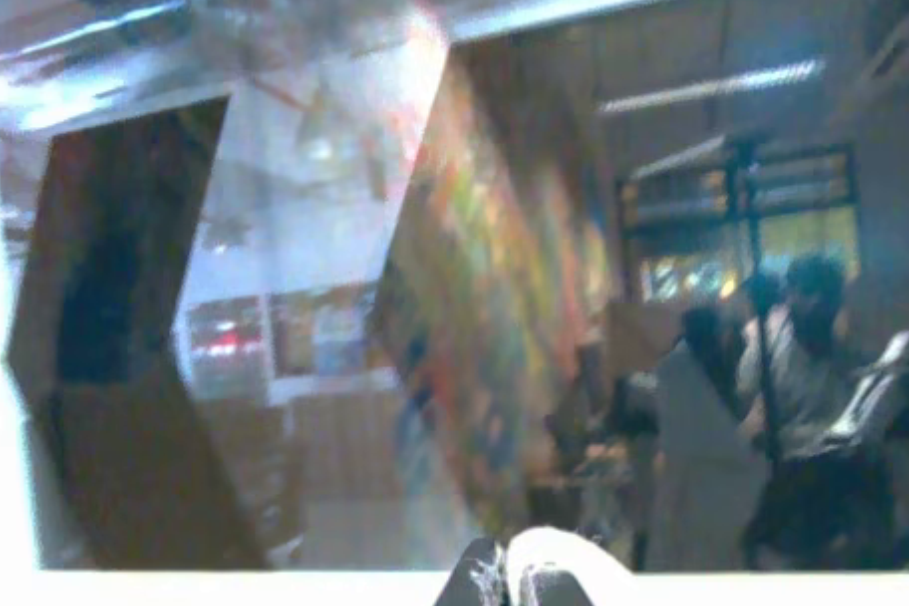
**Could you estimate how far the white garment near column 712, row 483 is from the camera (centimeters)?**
The white garment near column 712, row 483 sits about 47.4 centimeters away.

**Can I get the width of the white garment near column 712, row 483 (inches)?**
2.8 inches wide.

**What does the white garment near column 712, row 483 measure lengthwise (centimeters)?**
13.4 centimeters or so.

